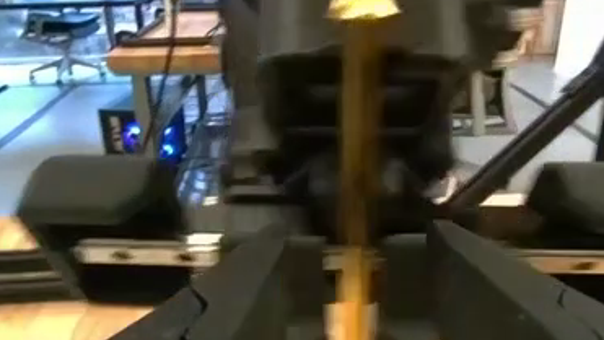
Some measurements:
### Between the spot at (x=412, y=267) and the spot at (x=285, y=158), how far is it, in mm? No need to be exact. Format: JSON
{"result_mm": 40}

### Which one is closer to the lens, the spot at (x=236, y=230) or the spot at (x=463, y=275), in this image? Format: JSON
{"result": "spot at (x=463, y=275)"}

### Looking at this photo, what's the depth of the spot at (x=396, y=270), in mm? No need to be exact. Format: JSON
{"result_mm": 127}

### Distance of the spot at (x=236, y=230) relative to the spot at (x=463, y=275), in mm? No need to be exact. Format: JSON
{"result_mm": 72}

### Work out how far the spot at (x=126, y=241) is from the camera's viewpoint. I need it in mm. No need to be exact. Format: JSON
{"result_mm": 145}

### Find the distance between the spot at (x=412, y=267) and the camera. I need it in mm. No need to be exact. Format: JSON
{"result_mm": 126}

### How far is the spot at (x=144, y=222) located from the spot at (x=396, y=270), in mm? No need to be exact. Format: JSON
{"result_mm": 68}

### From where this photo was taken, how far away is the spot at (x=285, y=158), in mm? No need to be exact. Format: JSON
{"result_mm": 130}

